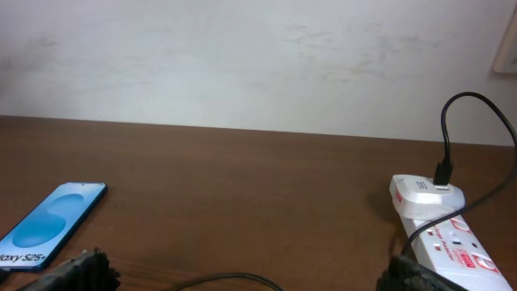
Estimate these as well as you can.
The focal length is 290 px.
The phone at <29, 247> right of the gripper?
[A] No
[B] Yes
[A]
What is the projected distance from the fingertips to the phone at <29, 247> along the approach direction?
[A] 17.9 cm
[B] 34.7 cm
[A]
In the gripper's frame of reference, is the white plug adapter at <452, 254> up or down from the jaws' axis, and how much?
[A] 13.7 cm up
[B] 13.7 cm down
[B]
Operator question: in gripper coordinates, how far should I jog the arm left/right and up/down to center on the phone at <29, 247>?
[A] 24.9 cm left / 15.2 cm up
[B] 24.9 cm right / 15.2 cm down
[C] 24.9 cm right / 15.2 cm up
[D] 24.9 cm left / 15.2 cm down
[D]
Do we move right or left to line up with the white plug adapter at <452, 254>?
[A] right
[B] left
[A]
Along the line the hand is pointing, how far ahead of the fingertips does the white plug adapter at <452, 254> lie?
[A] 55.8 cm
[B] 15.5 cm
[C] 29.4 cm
[B]
